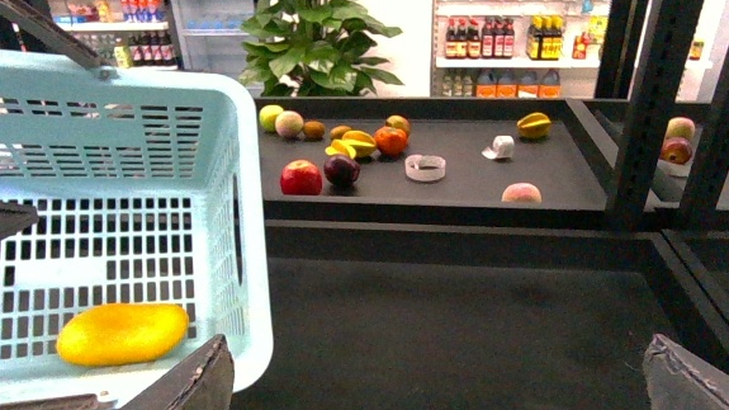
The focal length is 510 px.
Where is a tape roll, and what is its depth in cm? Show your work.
Location: (426, 169)
Opposite edges: (406, 168), (445, 168)
Size in the image = 445 − 406 = 39 px
True size ≈ 9.6 cm
Distance from the camera = focal length × true size ÷ size in the image = 510 × 9.6 ÷ 39 = 125.5 cm
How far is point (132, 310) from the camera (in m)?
0.486
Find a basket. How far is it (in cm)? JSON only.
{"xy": [136, 164], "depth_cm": 51.5}
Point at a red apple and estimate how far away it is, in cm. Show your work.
Location: (302, 179)
Opposite edges: (280, 177), (321, 177)
Size in the image = 321 − 280 = 41 px
True size ≈ 9.1 cm
Distance from the camera = focal length × true size ÷ size in the image = 510 × 9.1 ÷ 41 = 113.2 cm
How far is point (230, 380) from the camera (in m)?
0.098
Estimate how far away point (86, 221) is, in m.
0.545
